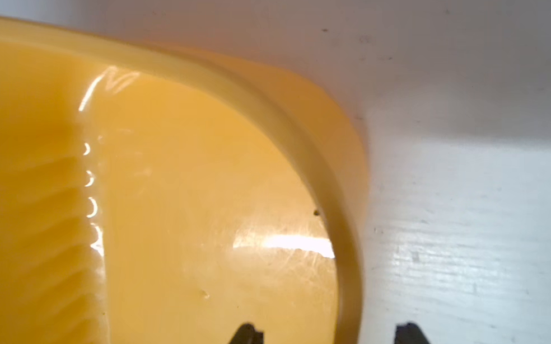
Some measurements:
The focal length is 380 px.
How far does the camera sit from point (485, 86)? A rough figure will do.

12 cm

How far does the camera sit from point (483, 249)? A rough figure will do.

13 cm

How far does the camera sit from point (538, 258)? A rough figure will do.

13 cm

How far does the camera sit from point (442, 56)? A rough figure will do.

12 cm

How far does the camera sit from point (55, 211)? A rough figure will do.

20 cm

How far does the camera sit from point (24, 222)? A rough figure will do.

19 cm

